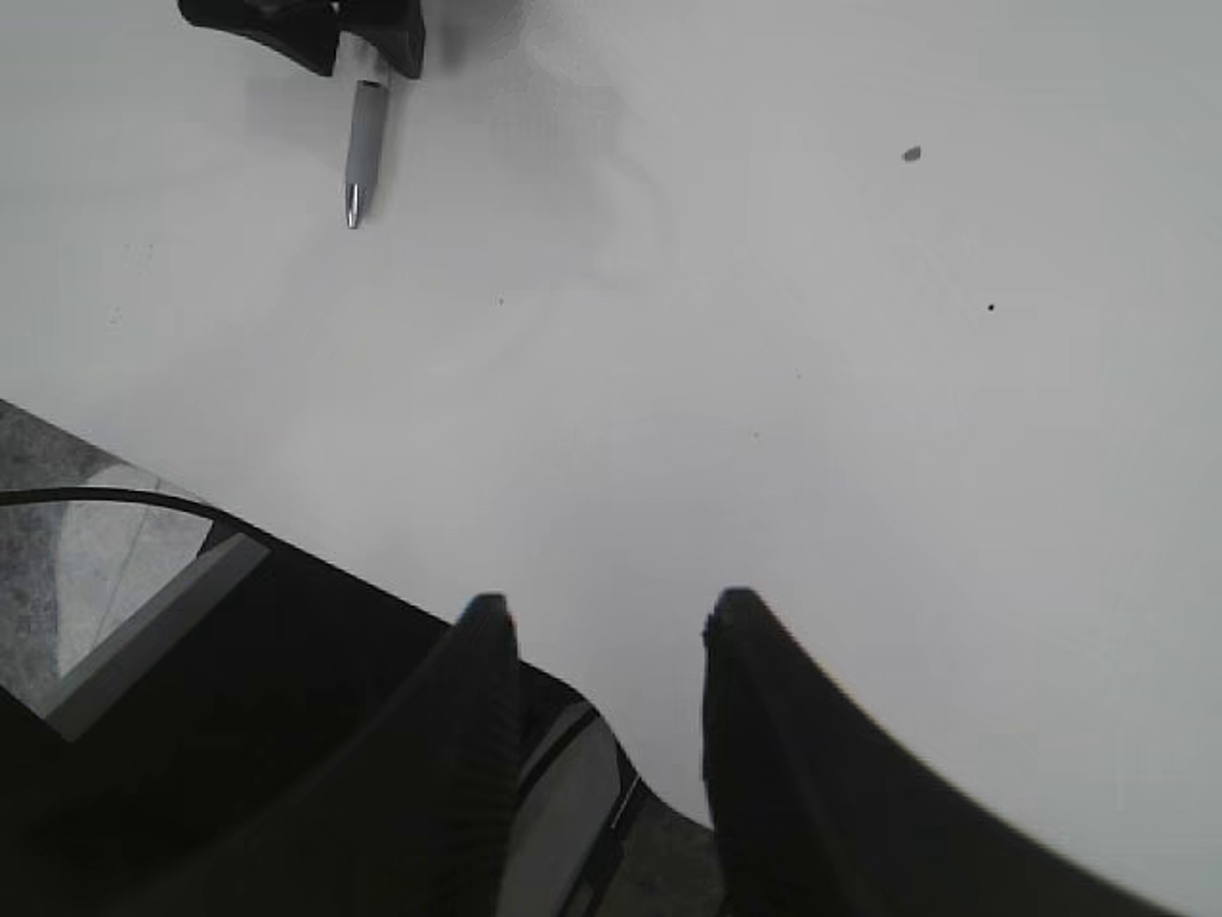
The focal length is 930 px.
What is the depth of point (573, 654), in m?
0.364
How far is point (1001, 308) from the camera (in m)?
0.348
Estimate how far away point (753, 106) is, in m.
0.359
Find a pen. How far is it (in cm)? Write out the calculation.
Location: (371, 100)
Opposite edges: (356, 227), (373, 80)
Size in pixels = √((373 - 356)² + (227 - 80)²) = 148 px
Actual size ≈ 5.6 cm
Distance from the camera = focal length × actual size / size in pixels = 930 × 5.6 / 148 = 35.2 cm
